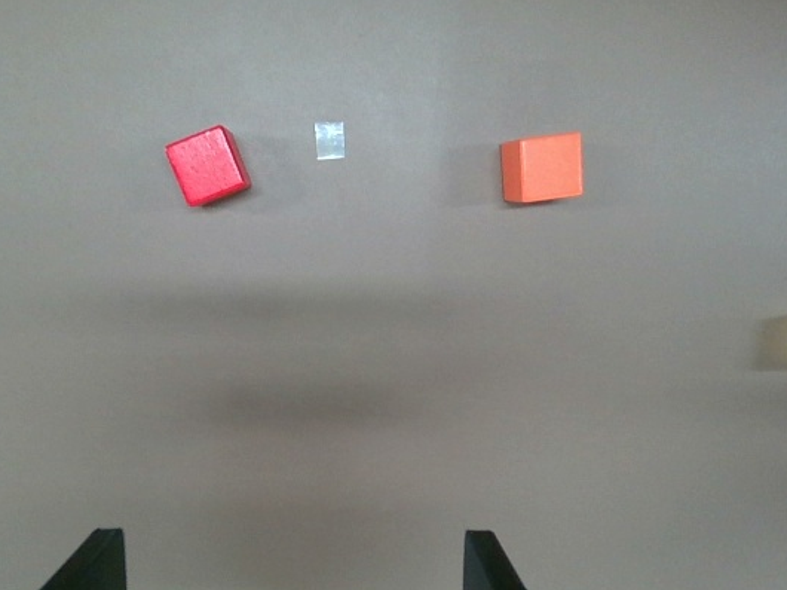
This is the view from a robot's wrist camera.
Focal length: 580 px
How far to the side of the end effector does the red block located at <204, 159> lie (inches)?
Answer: Left by 3.5 in.
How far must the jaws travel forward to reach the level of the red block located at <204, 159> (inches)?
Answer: Roughly 11.7 in.
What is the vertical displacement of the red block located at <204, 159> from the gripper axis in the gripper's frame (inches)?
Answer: Up by 6.5 in.
